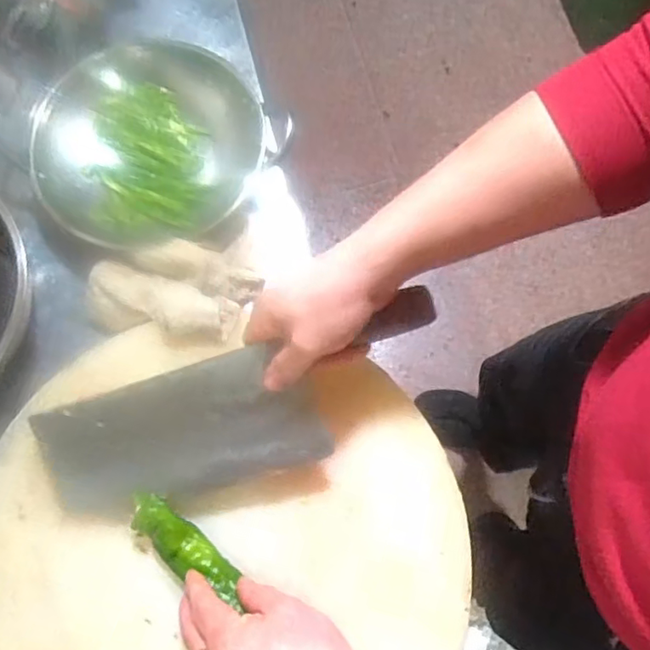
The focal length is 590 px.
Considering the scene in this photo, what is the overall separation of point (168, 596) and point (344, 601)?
147mm

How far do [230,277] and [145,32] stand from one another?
292 millimetres

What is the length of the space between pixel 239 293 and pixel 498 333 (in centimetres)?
94.2

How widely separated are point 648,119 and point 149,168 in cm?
45.0

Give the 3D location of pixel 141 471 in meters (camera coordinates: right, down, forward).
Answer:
(-0.150, 0.120, 0.480)

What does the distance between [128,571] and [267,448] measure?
0.162 m

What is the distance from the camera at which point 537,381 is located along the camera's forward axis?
605 millimetres

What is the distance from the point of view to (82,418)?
475 mm

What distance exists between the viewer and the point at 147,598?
1.599 feet

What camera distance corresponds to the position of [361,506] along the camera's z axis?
1.636ft

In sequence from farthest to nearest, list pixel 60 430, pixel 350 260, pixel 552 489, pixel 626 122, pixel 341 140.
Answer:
pixel 341 140 → pixel 552 489 → pixel 60 430 → pixel 350 260 → pixel 626 122

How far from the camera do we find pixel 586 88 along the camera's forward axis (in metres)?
0.345

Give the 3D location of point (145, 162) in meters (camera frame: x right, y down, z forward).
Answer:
(-0.182, -0.165, 0.595)

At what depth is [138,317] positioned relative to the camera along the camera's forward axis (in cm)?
55.7

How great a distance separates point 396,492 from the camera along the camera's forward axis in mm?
495

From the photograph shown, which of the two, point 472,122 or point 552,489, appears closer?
point 552,489

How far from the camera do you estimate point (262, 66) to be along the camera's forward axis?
4.743 feet

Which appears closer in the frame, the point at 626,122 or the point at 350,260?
the point at 626,122

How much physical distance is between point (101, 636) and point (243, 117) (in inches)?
19.03

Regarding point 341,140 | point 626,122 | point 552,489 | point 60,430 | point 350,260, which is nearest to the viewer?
point 626,122

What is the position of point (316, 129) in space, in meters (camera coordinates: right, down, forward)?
(-0.020, -0.491, 1.473)

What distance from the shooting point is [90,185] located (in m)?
0.583
